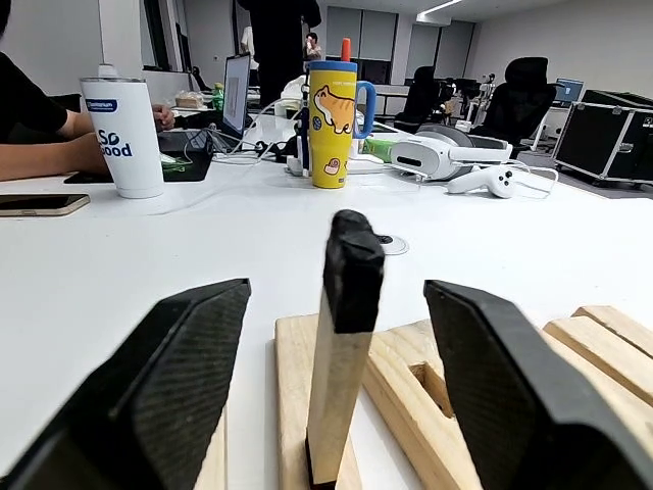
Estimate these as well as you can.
Query: How far back from the lens is the dark-capped stick at (337, 378)? Roughly is fine.
Result: 9 centimetres
Query: Would you say the surface at (215, 387) or the surface at (550, 230) is farther from the camera?
Result: The surface at (550, 230)
Query: Tell me the distance between the surface at (406, 175) and the dark-capped stick at (337, 378). Roughly is fine.
Result: 72 centimetres
Query: Measured from the camera, is the surface at (239, 404) farther than the surface at (582, 238)?
Result: Nope
